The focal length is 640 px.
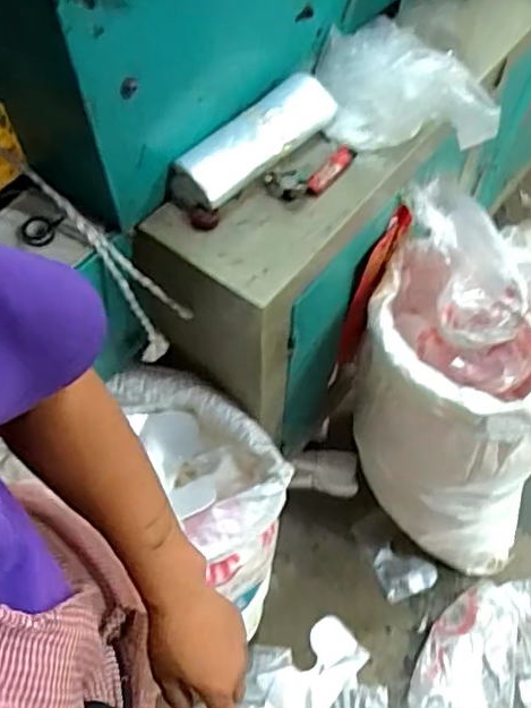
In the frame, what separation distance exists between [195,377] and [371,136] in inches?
14.58

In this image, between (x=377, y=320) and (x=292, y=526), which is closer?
(x=377, y=320)

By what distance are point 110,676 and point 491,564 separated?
96.9 centimetres

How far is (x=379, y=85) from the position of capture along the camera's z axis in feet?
2.459

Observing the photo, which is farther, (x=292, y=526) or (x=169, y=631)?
(x=292, y=526)

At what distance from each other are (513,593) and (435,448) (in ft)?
1.753

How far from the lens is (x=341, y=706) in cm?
109.8

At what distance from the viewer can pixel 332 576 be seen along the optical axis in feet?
4.055

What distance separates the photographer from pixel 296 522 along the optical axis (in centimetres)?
128.0

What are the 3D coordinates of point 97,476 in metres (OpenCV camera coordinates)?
(-0.107, 0.080, 0.423)

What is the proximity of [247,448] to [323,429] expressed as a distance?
0.452 m

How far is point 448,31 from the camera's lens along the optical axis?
0.839 m

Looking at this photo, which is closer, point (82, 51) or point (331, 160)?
point (82, 51)

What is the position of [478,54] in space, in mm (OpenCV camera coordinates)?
(282, -390, 861)

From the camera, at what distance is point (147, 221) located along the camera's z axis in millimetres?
697

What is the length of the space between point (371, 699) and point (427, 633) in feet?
0.528

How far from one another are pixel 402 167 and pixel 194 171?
0.240 m

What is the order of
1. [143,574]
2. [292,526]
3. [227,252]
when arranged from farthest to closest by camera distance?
[292,526] → [227,252] → [143,574]

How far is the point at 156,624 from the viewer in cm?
44.7

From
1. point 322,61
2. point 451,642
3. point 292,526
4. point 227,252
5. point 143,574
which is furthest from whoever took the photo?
point 292,526

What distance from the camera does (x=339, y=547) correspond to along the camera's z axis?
125.8 centimetres

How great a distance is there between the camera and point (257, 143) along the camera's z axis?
0.719 m

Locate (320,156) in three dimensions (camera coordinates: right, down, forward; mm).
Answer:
(66, -220, 747)
